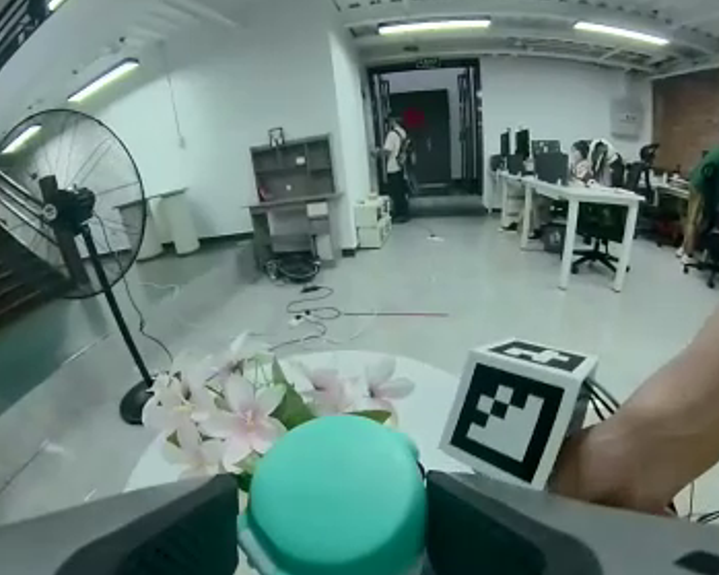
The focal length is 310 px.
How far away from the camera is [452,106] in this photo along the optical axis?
5036 millimetres

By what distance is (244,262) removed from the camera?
305.1 cm

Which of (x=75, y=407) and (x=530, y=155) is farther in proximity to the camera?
(x=530, y=155)

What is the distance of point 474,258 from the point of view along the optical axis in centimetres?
312.7

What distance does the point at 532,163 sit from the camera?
3.088m

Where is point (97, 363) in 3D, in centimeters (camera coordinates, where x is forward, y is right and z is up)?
(143.9, -154.1, -42.1)

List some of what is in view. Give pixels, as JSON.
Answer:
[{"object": "teal-capped bottle", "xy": [332, 499]}]

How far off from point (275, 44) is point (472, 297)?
3121 mm

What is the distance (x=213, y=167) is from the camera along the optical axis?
3305 mm

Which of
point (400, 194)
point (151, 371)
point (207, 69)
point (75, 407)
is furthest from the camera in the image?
point (400, 194)

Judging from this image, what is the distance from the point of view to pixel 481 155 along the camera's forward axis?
200.27 inches

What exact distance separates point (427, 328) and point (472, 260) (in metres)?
1.413

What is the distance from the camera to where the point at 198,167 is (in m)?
3.326

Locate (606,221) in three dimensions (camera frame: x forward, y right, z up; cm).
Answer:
(254.2, 231.0, 65.9)

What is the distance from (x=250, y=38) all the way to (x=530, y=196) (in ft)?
10.951

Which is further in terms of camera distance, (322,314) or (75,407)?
(322,314)

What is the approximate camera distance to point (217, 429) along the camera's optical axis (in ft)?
0.662

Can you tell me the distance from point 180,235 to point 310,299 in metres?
1.973
